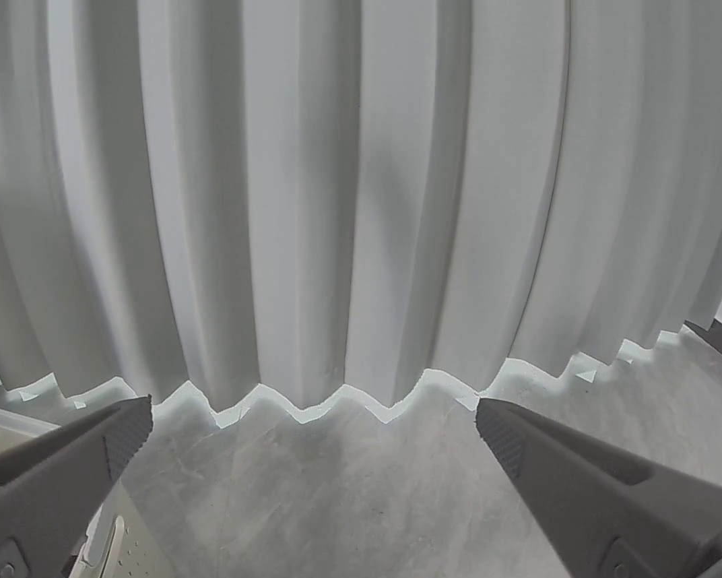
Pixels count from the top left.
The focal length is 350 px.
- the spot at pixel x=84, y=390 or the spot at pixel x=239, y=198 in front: spot at pixel x=239, y=198
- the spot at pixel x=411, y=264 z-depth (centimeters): 64.2
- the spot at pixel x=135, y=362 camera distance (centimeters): 66.7
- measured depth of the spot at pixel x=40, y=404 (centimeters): 67.8
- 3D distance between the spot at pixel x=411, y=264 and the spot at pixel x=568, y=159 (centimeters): 41.6
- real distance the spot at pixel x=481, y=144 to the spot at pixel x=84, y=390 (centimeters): 108.3
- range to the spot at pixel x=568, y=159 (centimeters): 66.7
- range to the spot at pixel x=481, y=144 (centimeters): 62.6
